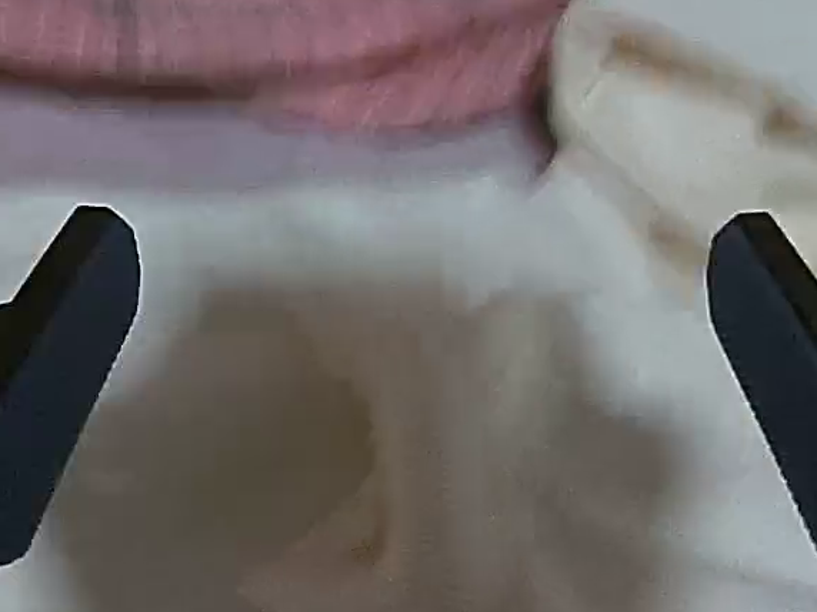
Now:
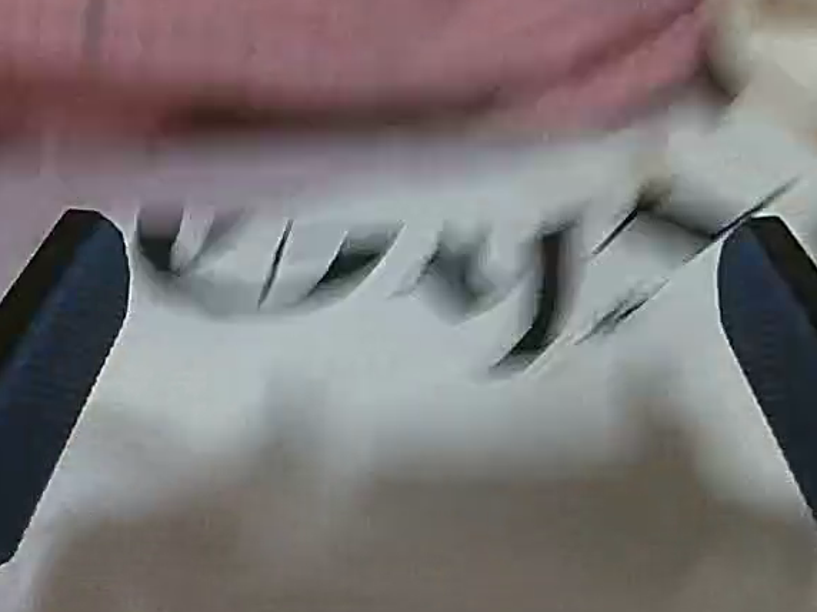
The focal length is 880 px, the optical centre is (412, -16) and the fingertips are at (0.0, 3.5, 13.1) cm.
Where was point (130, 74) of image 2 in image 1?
out of view
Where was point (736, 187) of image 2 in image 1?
[530, 282]
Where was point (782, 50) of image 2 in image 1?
[629, 111]
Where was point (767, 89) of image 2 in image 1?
[597, 157]
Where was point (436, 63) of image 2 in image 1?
[183, 34]
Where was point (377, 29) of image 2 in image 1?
out of view
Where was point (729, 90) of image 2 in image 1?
[555, 143]
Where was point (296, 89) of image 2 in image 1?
[4, 37]
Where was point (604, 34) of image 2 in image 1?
[416, 32]
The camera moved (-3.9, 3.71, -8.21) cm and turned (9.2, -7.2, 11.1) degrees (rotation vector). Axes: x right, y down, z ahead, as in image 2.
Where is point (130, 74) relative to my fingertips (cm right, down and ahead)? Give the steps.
Same point in image 1: out of view, so can't triangulate
Depth by eye ≈ 31.8 cm
Right of the camera ≈ -10.6 cm
Down from the camera ≈ 3.4 cm
Offset = (right, down, depth) − fingertips = (-10.6, 3.4, 31.8) − (0.0, 3.5, 13.1) = (-10.6, -0.1, 18.7) cm
Is that point where the fingertips would close? no
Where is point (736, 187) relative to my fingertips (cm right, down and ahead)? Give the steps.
Same point in image 1: (530, 282)
Lens distortion: large, but it mostly cancels out here
Corrected for the turn = (530, 282) rotated by (-9.2, 7.2, -11.1) degrees = (733, 418)
Parallax in y = 418 − 187 = 231 px
Pixels from centre = 418 − (-16) = 434 px
Depth = (focal length × move down − pixels from centre × move ahead) ÷ parallax = (880 × 3.71 − 434 × (-8.21)) ÷ 231 = (3264.8 − (-3563.14)) ÷ 231 = 6827.94 ÷ 231 = 29.6 cm
Right of the camera ≈ 11.6 cm
Down from the camera ≈ 7.3 cm
Offset = (right, down, depth) − fingertips = (11.6, 7.3, 29.6) − (0.0, 3.5, 13.1) = (11.6, 3.8, 16.5) cm
Is that point where the fingertips would close? no
